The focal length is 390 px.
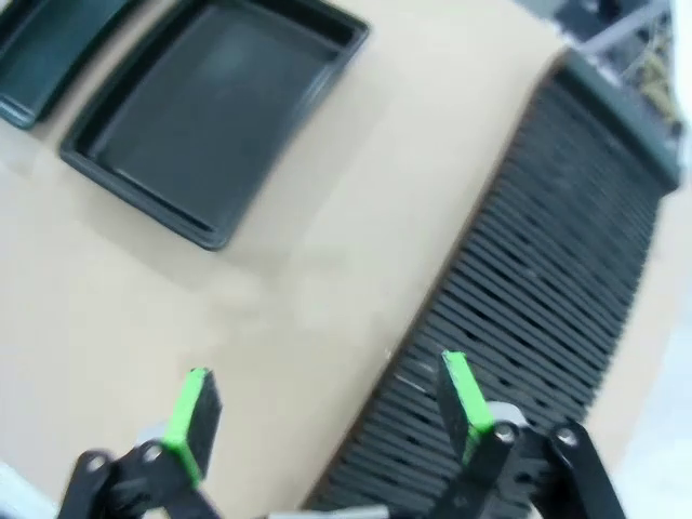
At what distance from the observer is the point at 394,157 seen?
0.885ft

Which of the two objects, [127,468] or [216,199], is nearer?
[127,468]

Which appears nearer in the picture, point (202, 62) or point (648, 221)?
point (202, 62)

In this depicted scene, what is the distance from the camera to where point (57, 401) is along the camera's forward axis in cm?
21.5

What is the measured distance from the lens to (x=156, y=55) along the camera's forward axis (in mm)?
231

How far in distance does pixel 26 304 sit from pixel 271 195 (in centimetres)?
20.0

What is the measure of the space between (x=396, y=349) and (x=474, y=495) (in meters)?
0.187

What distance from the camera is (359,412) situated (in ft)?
0.837

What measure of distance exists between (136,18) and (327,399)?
328 millimetres

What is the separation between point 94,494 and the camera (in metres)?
0.064

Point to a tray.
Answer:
[141, 194]

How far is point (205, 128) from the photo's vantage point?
24.4 centimetres

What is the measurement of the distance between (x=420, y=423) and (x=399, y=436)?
1.6 cm

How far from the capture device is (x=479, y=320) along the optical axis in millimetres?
254

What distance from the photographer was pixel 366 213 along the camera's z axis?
26.4 centimetres

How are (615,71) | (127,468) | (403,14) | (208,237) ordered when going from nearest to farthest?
1. (127,468)
2. (208,237)
3. (403,14)
4. (615,71)

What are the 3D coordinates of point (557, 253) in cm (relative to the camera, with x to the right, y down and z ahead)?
(16.0, -1.0, 27.0)

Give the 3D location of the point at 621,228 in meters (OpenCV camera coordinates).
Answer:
(0.241, -0.034, 0.286)
